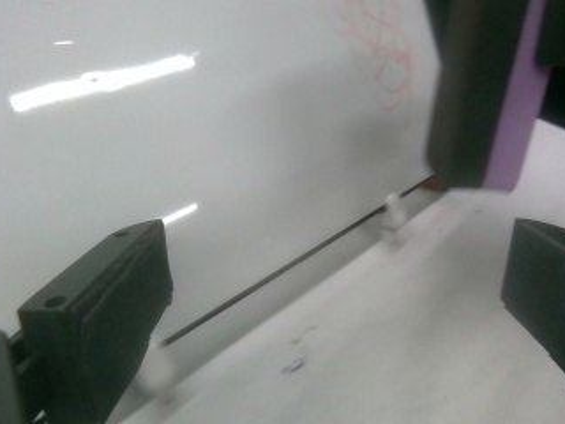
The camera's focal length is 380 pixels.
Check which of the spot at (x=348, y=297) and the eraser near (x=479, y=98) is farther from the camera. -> The spot at (x=348, y=297)
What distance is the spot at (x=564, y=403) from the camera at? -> 188 millimeters
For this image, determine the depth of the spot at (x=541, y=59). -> 126 millimeters
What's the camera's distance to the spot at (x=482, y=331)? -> 217 millimeters
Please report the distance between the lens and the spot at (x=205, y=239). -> 179 millimeters
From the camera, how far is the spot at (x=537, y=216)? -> 303 millimeters
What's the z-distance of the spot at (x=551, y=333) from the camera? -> 78 millimeters
